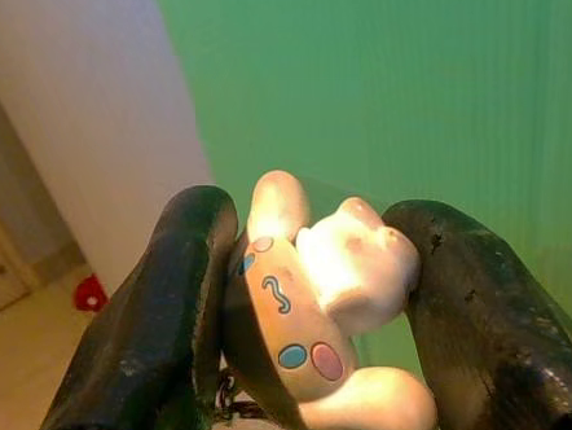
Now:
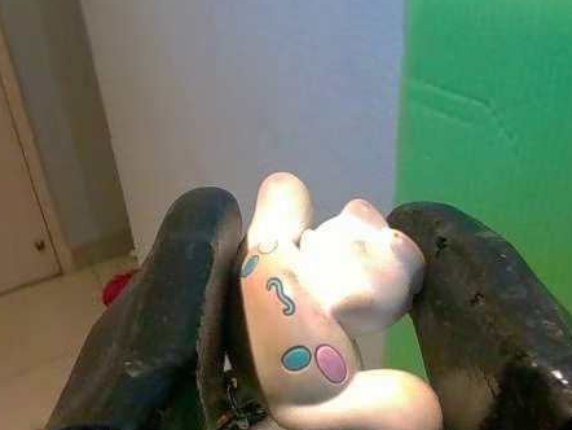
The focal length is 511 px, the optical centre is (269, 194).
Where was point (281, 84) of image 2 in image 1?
[96, 8]
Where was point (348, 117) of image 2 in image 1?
[141, 12]
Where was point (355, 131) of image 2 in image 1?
[149, 23]
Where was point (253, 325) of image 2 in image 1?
moved
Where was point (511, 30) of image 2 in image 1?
out of view
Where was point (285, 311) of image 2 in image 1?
moved
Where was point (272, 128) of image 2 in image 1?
[107, 55]
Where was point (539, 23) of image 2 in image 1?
out of view
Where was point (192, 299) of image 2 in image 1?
on the gripper
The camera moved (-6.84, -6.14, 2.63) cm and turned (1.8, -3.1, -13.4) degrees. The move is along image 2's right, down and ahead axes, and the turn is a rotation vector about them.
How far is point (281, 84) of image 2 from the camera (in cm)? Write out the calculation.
In image 1: (96, 8)
Lens distortion: small
With the camera's turn undone = (96, 8) rotated by (-1.8, 3.1, 13.4) degrees = (172, -2)
Disparity in x = 172 - 281 = -109 px
Pixels from centre = 172 - 269 = -97 px
Depth = (focal length * move right - pixels from centre * move ahead) / disparity = (511 * (-6.84) - (-97) * 2.63) / (-109) = (-3495.24 - (-255.11)) / (-109) = -3240.13 / (-109) = 29.7 cm
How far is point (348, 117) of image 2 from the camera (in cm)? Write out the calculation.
In image 1: (141, 12)
Lens distortion: small
With the camera's turn undone = (141, 12) rotated by (-1.8, 3.1, 13.4) degrees = (214, 11)
Disparity in x = 214 - 348 = -134 px
Pixels from centre = 214 - 269 = -55 px
Depth = (focal length * move right - pixels from centre * move ahead) / disparity = (511 * (-6.84) - (-55) * 2.63) / (-134) = (-3495.24 - (-144.65)) / (-134) = -3350.59 / (-134) = 25.0 cm
